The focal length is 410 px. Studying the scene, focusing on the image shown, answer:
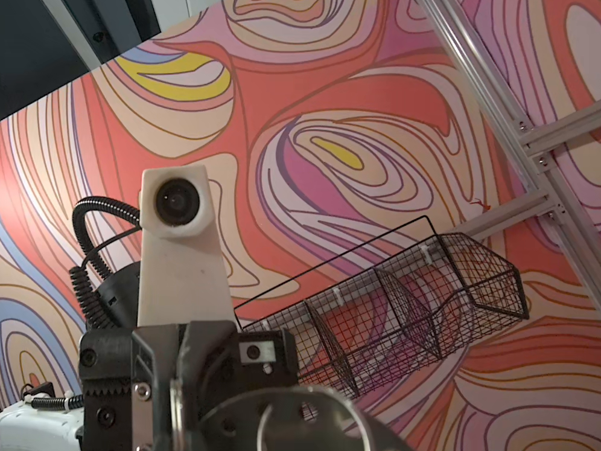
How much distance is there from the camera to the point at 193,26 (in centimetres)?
78.7

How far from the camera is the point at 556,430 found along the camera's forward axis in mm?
788

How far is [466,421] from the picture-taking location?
2.525 feet

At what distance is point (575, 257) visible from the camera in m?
0.817

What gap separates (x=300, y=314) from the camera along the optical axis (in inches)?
28.24

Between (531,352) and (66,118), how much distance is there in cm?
91.0

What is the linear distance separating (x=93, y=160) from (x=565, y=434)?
2.952ft

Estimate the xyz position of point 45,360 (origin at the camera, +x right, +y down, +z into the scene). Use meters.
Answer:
(-0.471, 0.241, 0.661)

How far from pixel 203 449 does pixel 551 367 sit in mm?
835

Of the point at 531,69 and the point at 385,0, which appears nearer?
the point at 531,69

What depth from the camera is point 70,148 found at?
71.7cm

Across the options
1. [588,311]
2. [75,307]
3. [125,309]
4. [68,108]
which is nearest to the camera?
[125,309]

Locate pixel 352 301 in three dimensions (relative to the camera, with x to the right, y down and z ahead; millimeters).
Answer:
(75, 120, 743)

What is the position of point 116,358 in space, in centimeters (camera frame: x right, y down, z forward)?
(-8.0, 5.5, 16.3)

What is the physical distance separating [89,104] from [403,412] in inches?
30.60

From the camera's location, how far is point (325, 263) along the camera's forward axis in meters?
0.762

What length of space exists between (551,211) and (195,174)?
76.1 cm

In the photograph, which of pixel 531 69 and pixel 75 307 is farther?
pixel 531 69

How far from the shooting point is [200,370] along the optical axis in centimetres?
13.1

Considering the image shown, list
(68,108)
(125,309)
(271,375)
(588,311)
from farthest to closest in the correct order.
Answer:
1. (588,311)
2. (68,108)
3. (125,309)
4. (271,375)

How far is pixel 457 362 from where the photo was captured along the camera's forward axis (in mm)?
779

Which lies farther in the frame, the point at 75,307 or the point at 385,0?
the point at 385,0

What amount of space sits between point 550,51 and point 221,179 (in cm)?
51.8
